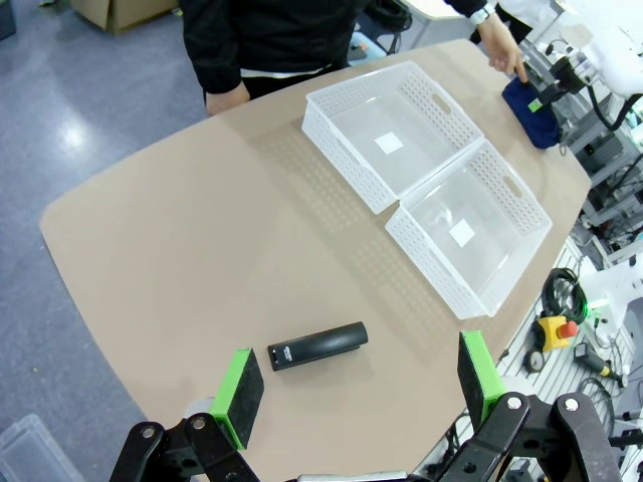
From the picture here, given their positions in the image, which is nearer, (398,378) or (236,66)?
(398,378)

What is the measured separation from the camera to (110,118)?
1.466 meters

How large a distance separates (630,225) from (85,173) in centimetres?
345.0

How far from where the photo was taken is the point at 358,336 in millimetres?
429

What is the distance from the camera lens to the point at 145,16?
5.661 feet

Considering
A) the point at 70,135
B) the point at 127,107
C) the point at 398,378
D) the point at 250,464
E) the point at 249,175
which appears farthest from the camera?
the point at 127,107

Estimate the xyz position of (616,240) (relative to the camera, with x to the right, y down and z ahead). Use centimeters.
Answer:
(225.4, -4.4, 214.8)

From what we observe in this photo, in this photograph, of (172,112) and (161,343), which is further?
(172,112)

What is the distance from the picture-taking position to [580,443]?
6.2cm

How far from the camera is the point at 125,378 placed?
369mm

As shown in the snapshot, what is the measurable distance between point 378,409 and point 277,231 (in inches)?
11.00

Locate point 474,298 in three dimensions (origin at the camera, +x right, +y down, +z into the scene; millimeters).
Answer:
(214, 74, 478)

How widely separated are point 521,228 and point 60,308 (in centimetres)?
147.6

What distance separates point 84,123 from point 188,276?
150.6 cm

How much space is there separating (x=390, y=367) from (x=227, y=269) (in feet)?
0.841

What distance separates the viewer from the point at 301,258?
501 mm

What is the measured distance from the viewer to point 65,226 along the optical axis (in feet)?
1.337

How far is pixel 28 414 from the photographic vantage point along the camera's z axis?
0.906 meters

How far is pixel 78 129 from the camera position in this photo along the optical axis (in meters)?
1.393

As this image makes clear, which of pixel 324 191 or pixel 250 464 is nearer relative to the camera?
pixel 250 464

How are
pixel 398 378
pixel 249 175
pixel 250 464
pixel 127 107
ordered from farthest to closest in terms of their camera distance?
pixel 127 107
pixel 249 175
pixel 398 378
pixel 250 464

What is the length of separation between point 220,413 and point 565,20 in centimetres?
380.8

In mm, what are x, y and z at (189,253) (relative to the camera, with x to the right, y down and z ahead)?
(-173, 9, 453)
